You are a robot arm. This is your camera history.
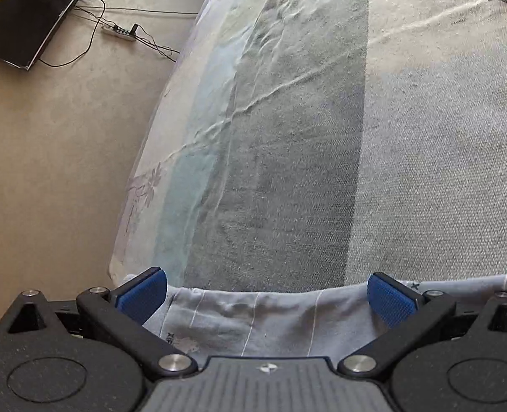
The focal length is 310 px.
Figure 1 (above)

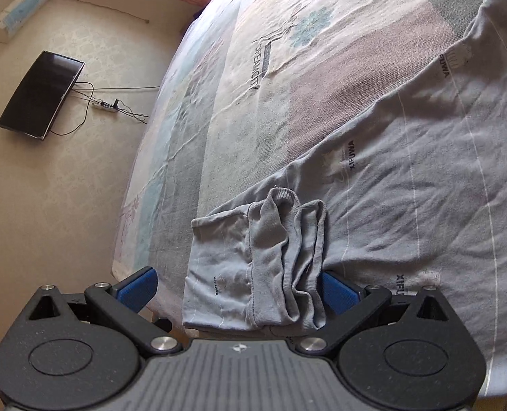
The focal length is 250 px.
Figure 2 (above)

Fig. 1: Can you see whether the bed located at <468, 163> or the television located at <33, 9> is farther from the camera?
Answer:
television
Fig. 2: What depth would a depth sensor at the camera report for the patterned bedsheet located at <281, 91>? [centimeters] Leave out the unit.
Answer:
25.6
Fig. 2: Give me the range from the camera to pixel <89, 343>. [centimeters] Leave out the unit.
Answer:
4.6
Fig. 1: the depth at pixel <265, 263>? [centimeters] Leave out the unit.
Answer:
23.4
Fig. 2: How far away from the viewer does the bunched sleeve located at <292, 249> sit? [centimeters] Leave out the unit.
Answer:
16.1
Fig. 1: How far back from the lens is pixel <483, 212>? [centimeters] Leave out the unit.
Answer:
10.9
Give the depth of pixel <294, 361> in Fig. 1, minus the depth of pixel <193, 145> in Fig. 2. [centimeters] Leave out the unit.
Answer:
-36.9
